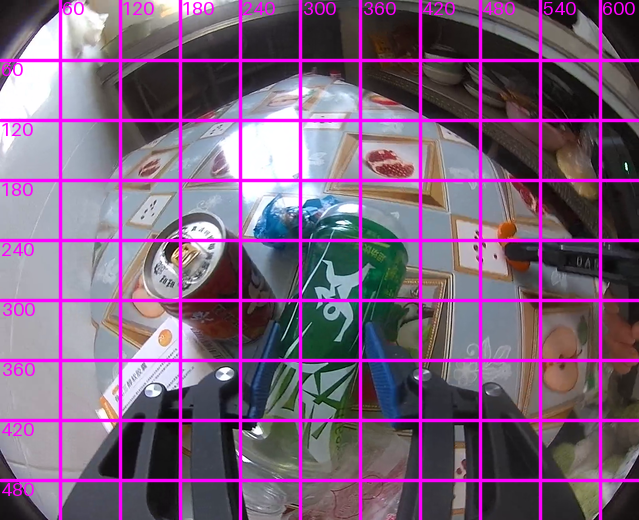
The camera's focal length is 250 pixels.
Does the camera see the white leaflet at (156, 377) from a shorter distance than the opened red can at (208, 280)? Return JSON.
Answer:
{"result": false}
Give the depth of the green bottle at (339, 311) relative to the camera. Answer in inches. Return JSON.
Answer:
{"result_in": 5}
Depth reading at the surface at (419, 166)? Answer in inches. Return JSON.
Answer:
{"result_in": 10}
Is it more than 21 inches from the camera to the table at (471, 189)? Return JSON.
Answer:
{"result": false}
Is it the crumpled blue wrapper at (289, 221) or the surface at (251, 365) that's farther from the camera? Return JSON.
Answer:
{"result": "crumpled blue wrapper at (289, 221)"}
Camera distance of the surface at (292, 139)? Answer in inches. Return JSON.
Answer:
{"result_in": 12}
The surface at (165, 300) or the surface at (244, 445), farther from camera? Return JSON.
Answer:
{"result": "surface at (165, 300)"}
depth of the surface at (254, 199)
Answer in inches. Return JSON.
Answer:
{"result_in": 10}
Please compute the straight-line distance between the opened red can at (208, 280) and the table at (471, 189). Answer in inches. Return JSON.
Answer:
{"result_in": 11}
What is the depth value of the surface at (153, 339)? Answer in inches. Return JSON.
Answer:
{"result_in": 6}
